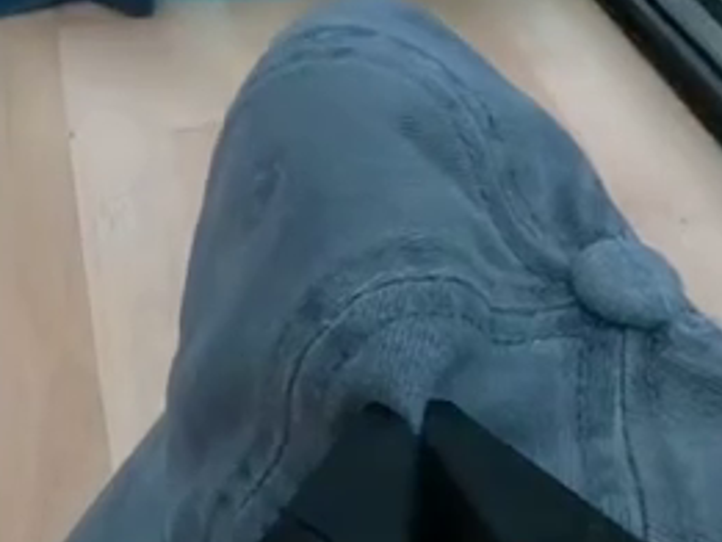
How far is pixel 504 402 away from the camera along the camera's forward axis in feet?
0.373

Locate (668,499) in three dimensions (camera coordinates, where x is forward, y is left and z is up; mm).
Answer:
(108, -36, -27)

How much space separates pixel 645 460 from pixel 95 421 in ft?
0.772

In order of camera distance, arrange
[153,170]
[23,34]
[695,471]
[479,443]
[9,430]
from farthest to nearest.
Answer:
1. [23,34]
2. [153,170]
3. [9,430]
4. [695,471]
5. [479,443]

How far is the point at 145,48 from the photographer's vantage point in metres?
0.465

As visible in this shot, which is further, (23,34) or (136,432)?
(23,34)

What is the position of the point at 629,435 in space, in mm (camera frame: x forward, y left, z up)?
(115, -34, -21)

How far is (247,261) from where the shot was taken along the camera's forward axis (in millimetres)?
130

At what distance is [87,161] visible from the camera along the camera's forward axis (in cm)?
40.1

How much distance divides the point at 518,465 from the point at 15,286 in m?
0.304

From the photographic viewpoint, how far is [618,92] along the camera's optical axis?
0.459 m

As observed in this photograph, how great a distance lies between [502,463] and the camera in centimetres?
8.5

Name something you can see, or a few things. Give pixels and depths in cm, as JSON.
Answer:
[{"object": "top button", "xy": [623, 280], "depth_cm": 12.7}]

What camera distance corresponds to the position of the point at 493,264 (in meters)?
0.125

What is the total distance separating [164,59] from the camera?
46.0 centimetres

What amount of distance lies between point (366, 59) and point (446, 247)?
1.52 inches

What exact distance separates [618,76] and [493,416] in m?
0.395

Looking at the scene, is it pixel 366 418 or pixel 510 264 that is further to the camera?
pixel 510 264
